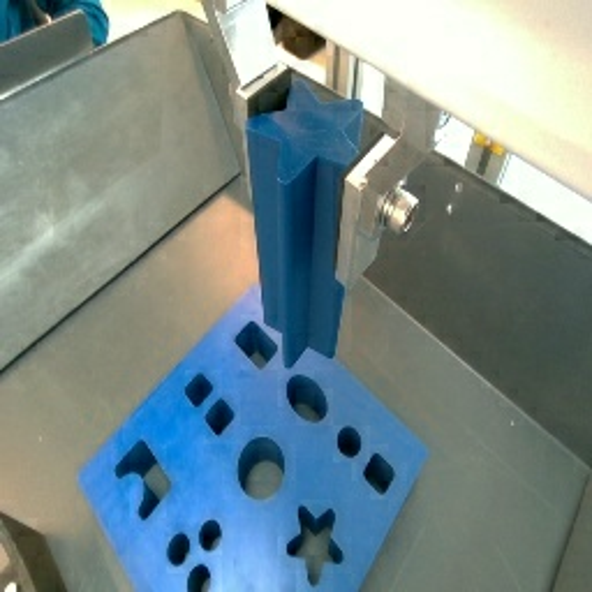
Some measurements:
The surface at x=306, y=197 is less than 7 in from camera, true?
Answer:
yes
Range to the surface at x=315, y=176? A rough figure will do.
Answer:
around 5 in
i need the depth for the wide blue block at x=220, y=452
A rough figure will do.
Answer:
around 13 in
Quick one: depth of the peg at x=297, y=255? A rough figure will do.
Answer:
around 5 in
